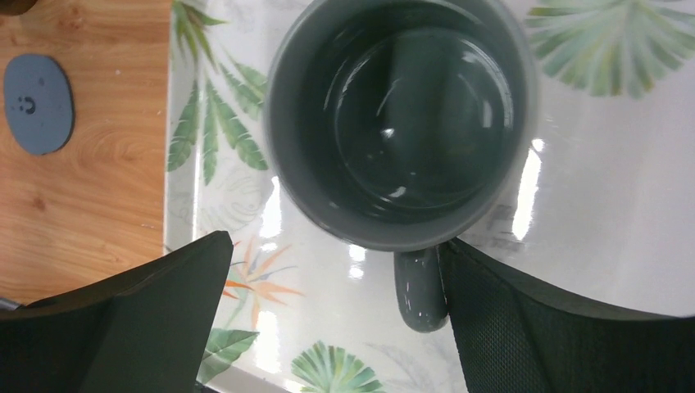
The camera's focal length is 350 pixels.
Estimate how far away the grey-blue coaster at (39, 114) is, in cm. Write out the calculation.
Real size ≈ 8.2 cm
Opposite edges: (33, 54), (43, 153)
Apparent size = √((43 − 33)² + (153 − 54)²) = 100 px
Depth = focal length × real size ÷ apparent size = 350 × 8.2 ÷ 100 = 28.7 cm
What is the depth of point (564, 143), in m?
0.171
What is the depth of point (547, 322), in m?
0.067
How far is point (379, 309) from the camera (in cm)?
22.1
